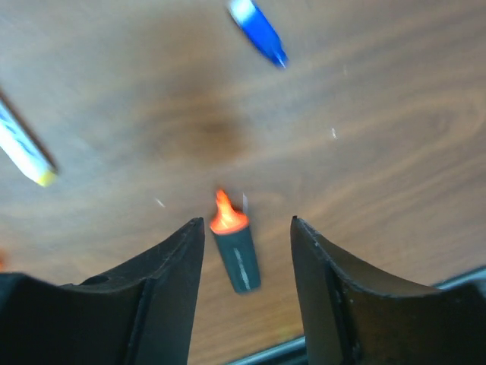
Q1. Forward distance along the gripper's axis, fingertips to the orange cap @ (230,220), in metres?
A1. 0.03 m.

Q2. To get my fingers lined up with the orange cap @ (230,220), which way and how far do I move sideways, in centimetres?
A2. Left by 1 cm.

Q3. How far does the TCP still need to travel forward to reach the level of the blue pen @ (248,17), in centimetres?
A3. 8 cm.

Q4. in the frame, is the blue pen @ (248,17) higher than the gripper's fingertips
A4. Yes.

